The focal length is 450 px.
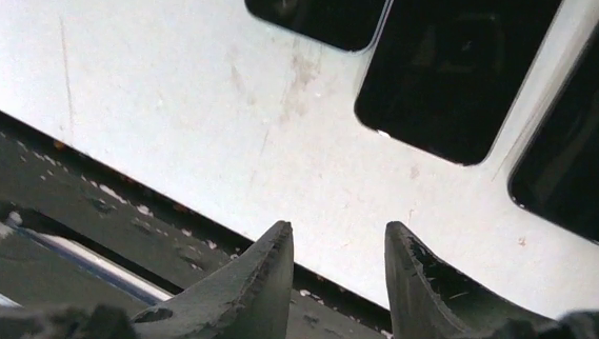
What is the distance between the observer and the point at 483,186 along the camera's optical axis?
221 millimetres

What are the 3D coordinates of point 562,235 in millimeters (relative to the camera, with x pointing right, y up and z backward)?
(131, -33, -214)

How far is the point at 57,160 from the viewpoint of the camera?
300 millimetres

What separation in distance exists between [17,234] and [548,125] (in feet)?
1.100

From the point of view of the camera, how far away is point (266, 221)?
0.871ft

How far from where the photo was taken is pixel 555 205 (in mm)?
208

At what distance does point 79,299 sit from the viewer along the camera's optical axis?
319mm

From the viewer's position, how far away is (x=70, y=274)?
316 millimetres

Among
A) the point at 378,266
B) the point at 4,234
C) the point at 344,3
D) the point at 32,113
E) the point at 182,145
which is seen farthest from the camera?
the point at 4,234

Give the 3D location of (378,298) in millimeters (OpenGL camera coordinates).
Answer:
(45, -74, -255)

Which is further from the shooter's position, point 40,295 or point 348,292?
point 40,295

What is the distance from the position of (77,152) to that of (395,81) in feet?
0.677

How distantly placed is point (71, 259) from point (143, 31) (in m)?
0.161

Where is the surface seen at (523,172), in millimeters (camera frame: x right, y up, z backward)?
(108, -1, -209)

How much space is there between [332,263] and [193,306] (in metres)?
0.182

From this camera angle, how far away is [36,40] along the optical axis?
0.285 metres

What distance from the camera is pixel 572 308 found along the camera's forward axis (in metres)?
0.221

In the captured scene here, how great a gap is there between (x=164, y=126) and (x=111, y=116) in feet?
0.119

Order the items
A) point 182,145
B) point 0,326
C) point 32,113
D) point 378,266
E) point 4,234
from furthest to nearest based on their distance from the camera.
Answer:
point 4,234 > point 32,113 > point 182,145 > point 378,266 > point 0,326

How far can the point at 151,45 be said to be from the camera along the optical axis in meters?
0.262

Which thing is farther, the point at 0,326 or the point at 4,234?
the point at 4,234

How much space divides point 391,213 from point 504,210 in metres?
0.058

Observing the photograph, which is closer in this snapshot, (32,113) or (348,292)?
(348,292)
